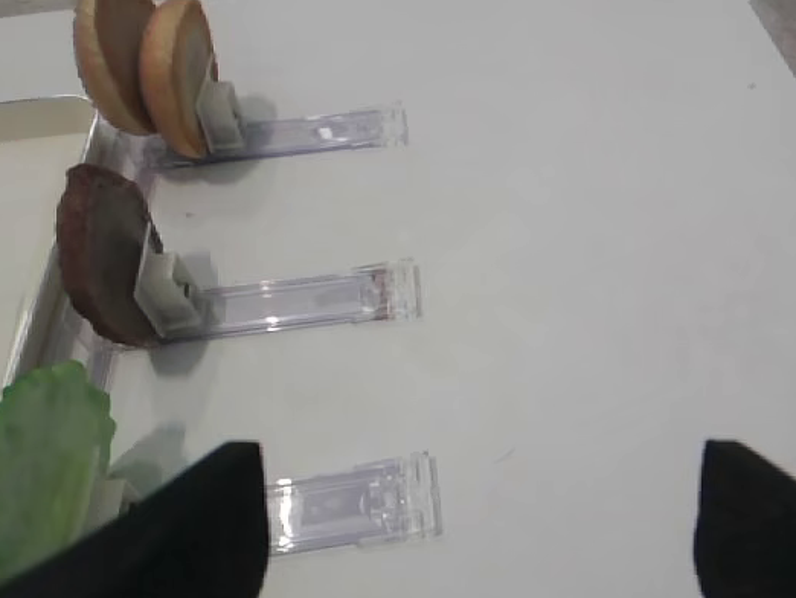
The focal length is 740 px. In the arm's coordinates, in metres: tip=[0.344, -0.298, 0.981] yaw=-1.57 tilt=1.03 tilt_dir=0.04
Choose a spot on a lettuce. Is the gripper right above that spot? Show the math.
Lettuce: at (54, 427)
Where the gripper would land: below the image
Offset right in the image: about -0.175 m
Offset up in the image: about 0.094 m
Image right, in the arm's axes = (cos(yaw), sin(yaw)) = (cos(-1.57), sin(-1.57)) = (0.001, -1.000)
Image up, in the arm's axes = (-sin(yaw), cos(yaw)) = (1.000, 0.001)
Move = offset right * image right + offset up * image up = -0.175 * (0.001, -1.000) + 0.094 * (1.000, 0.001) = (0.094, 0.175) m
New position = tip + move = (0.344, -0.298) + (0.094, 0.175) = (0.438, -0.123) m
Distance to move = sqrt(0.094^2 + 0.175^2) = 0.199 m
Lined up (within 0.02 m)? 0.199 >= 0.02, so no
